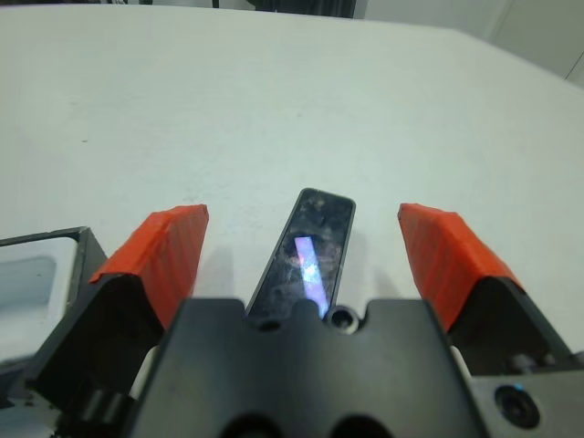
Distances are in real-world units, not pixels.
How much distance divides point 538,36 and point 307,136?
2.610 m

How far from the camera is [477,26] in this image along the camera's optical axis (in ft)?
7.431

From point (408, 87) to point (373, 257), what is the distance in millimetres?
267

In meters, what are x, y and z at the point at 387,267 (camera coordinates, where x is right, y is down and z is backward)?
(0.042, 0.015, -0.132)

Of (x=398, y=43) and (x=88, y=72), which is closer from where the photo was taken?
(x=88, y=72)

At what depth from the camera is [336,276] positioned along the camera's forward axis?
0.117 m

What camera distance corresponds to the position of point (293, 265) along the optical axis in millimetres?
118

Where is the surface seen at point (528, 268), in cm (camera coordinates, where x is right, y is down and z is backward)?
(12.1, 1.7, -14.3)

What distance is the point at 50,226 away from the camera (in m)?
0.121

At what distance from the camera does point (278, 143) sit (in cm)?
19.5

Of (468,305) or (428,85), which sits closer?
(468,305)

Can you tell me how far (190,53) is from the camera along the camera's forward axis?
29.6 cm

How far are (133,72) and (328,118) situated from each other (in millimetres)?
182

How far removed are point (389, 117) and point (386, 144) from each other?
53mm

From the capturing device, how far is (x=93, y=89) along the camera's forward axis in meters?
0.213

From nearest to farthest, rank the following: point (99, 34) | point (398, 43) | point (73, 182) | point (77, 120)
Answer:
point (73, 182)
point (77, 120)
point (99, 34)
point (398, 43)

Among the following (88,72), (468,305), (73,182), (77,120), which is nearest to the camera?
(468,305)

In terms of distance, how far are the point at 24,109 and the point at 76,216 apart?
0.130m

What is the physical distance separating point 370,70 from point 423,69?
0.092 m

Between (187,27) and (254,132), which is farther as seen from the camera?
(187,27)

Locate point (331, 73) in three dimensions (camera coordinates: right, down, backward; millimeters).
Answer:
(35, -186, -310)

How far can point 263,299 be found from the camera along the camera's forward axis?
10.6 centimetres

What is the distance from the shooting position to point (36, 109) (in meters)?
0.185
